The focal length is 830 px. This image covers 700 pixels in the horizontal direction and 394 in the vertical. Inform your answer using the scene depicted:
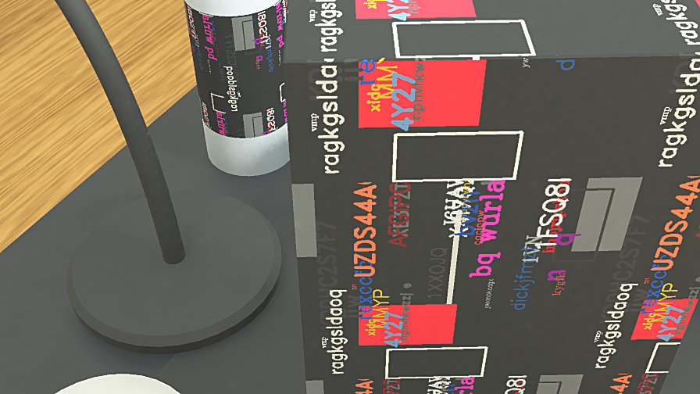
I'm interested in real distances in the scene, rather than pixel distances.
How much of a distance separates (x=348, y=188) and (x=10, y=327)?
0.353 metres

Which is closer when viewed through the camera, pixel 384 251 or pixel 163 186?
pixel 384 251

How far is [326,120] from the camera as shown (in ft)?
1.008

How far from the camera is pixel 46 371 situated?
54.8cm

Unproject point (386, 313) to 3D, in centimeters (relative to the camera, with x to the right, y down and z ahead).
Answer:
(1.7, 5.4, 38.2)

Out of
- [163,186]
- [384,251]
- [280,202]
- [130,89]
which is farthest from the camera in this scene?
[280,202]

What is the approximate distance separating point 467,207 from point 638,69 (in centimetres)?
8.5

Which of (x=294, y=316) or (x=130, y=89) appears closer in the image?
(x=130, y=89)

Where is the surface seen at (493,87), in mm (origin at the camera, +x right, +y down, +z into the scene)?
(51, -39, 299)

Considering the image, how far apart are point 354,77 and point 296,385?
0.294 meters

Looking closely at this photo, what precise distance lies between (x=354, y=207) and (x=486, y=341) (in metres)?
0.109

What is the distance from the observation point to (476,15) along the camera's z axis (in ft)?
1.023

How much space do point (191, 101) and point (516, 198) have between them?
0.496 metres

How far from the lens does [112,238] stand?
2.003 ft

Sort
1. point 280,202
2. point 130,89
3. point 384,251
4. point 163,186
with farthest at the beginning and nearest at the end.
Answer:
point 280,202 → point 163,186 → point 130,89 → point 384,251

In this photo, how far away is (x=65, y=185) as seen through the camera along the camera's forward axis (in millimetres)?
1652

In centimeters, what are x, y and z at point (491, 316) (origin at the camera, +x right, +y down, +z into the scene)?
(6.5, 5.5, 38.5)

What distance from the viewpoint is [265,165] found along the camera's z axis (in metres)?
0.690

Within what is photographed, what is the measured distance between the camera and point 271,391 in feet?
1.747

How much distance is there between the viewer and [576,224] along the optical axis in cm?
34.6

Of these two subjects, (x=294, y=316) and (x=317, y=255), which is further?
(x=294, y=316)

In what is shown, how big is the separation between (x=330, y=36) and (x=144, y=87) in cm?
167.9

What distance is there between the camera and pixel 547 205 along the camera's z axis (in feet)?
1.109
